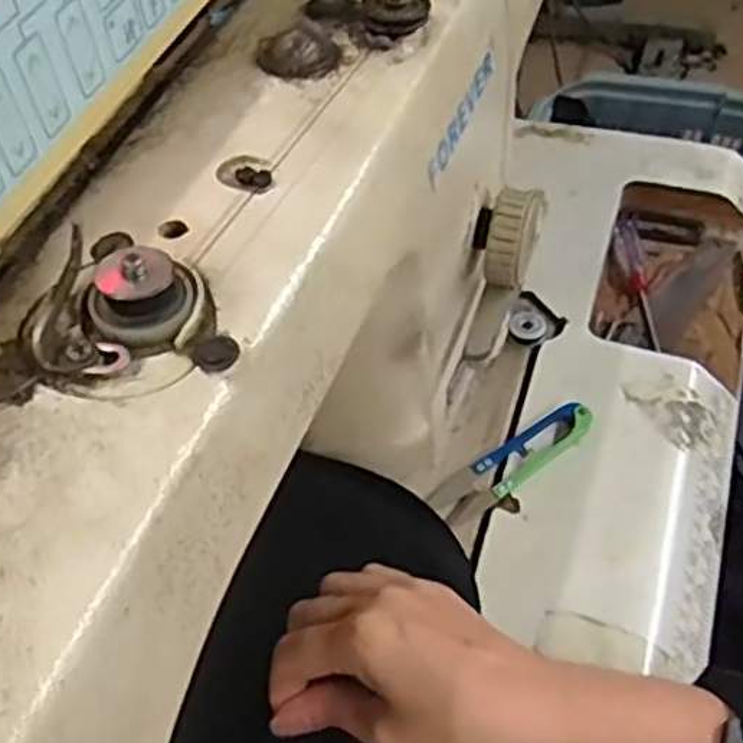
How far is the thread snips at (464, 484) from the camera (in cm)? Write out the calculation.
Opposite edges: (436, 513), (592, 413)
True size ≈ 9.5 cm
Size in pixels = √((592 - 436)² + (513 - 413)²) = 185 px
Focal length ≈ 910 px
Distance from the camera = focal length · true size / size in pixels = 910 · 9.5 / 185 = 46.7 cm
